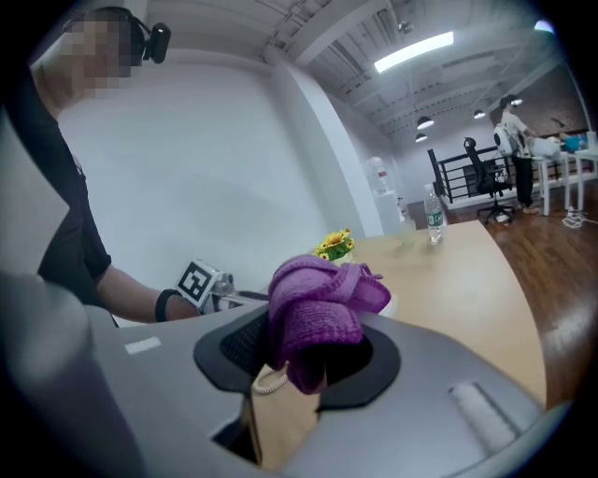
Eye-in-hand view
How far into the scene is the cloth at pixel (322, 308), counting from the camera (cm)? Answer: 6.9 centimetres.
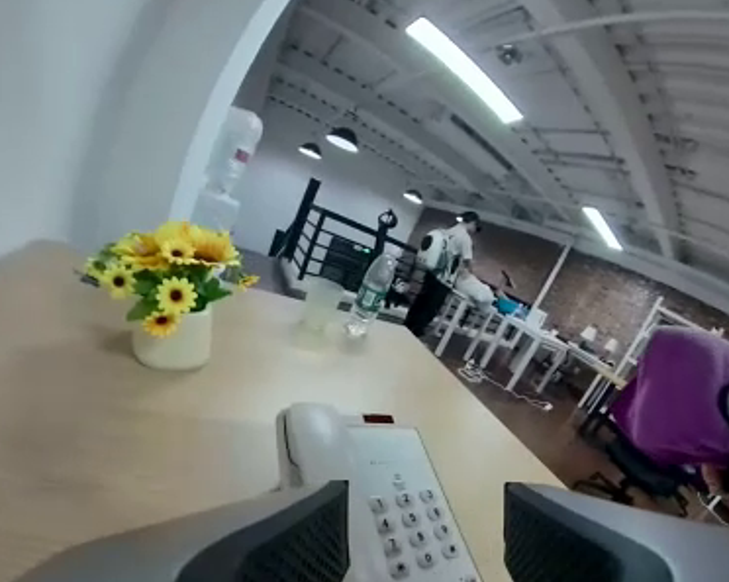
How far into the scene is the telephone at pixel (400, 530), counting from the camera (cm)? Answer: 19.4 centimetres.
